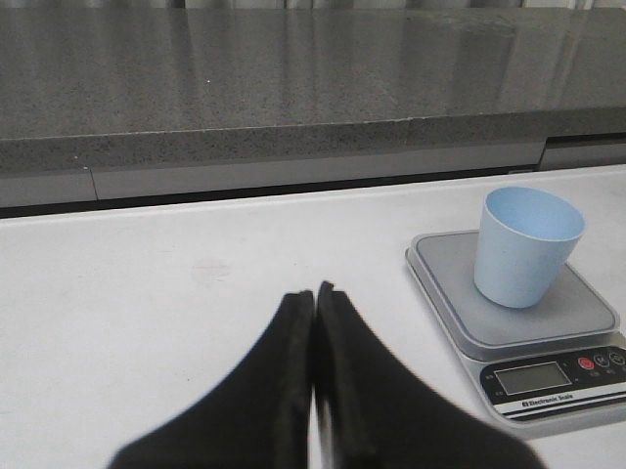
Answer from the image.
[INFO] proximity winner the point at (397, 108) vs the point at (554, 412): the point at (554, 412)
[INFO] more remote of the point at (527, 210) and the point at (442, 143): the point at (442, 143)
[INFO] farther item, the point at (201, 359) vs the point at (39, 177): the point at (39, 177)
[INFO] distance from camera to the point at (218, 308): 0.442 m
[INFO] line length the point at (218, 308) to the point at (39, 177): 0.267 m
